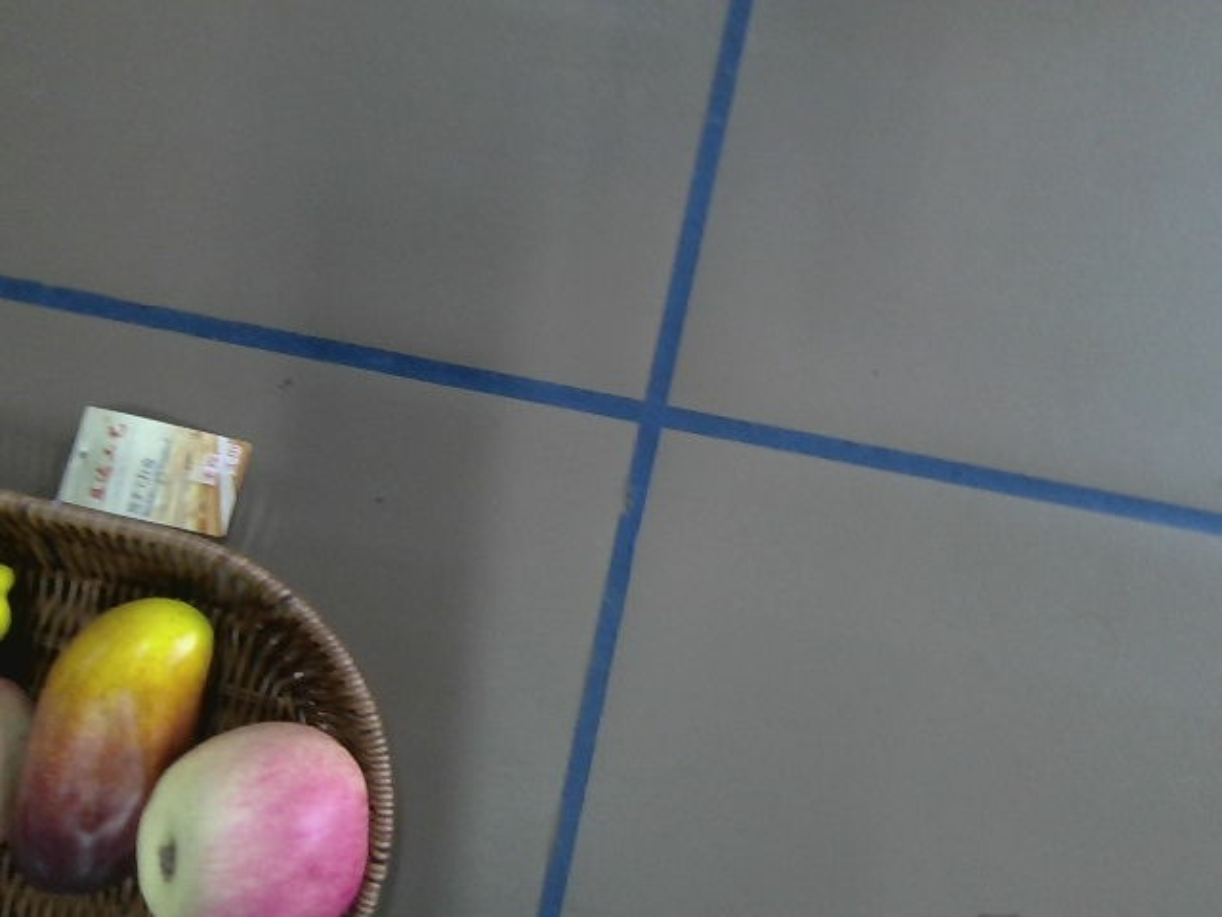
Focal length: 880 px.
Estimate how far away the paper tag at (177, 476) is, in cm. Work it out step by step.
Physical span ~ 7.1 cm
Opposite edges: (74, 452), (237, 491)
Span in the image = sqrt((237 - 74)**2 + (491 - 452)**2) = 168 px
Depth = focal length * physical span / span in the image = 880 * 7.1 / 168 = 37.2 cm
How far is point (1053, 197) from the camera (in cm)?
38.6
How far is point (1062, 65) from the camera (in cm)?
38.4
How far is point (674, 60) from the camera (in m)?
0.381
